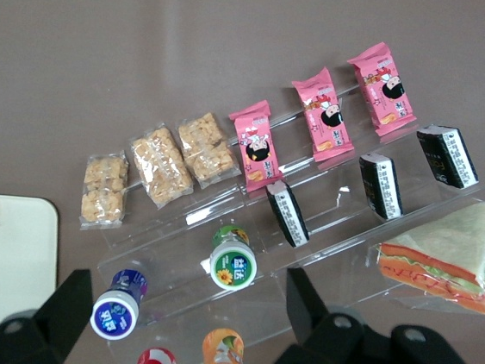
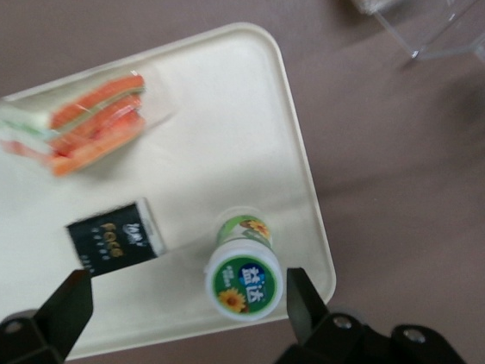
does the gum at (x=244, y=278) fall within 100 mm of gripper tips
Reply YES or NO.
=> YES
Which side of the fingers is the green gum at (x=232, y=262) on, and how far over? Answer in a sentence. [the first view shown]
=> The off-center distance of the green gum at (x=232, y=262) from the gripper centerline is 31 mm to the right.
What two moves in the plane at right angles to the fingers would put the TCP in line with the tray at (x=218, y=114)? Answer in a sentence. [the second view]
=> The gripper is lined up with the tray at (x=218, y=114) once it moves 14 mm to the right and 73 mm up.
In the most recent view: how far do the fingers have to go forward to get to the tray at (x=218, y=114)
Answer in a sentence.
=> The tray at (x=218, y=114) lies ahead of the gripper tips, along the gripper axis, by 155 mm.
